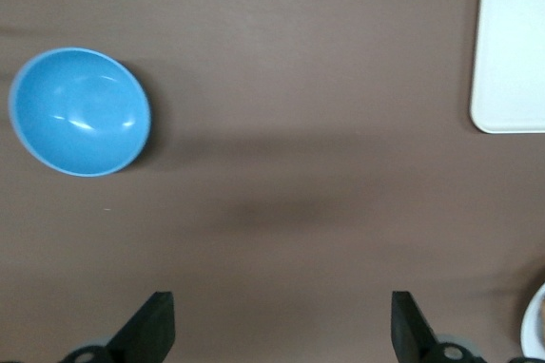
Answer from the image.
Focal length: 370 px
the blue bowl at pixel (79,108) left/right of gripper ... left
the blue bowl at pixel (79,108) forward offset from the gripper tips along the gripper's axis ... 10.4 inches
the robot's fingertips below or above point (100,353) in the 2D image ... above
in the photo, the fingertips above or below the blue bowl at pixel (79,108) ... below
